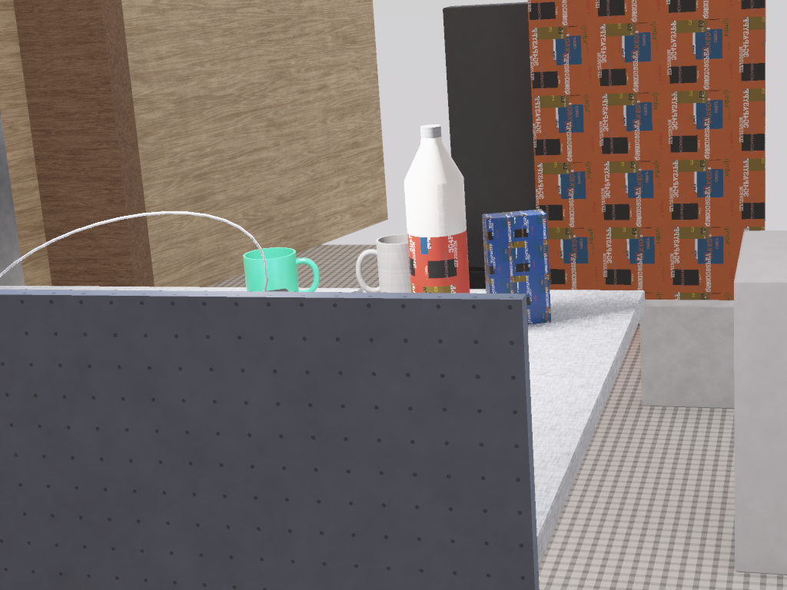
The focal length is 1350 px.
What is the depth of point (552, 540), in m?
3.43
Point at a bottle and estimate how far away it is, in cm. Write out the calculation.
Pixel: (436, 219)
Opposite edges: (405, 211), (464, 208)
Span in pixels = sqrt((464 - 405)^2 + (211 - 208)^2) = 59 px
Actual span ≈ 8.7 cm
Distance from the camera = focal length * actual span / span in pixels = 1350 * 8.7 / 59 = 199.1 cm
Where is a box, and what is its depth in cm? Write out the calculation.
Pixel: (519, 259)
Opposite edges: (485, 269), (548, 265)
Span in pixels = sqrt((548 - 485)^2 + (269 - 265)^2) = 63 px
Actual span ≈ 9.5 cm
Distance from the camera = focal length * actual span / span in pixels = 1350 * 9.5 / 63 = 203.6 cm
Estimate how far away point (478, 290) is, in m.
2.26
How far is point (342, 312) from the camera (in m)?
1.23
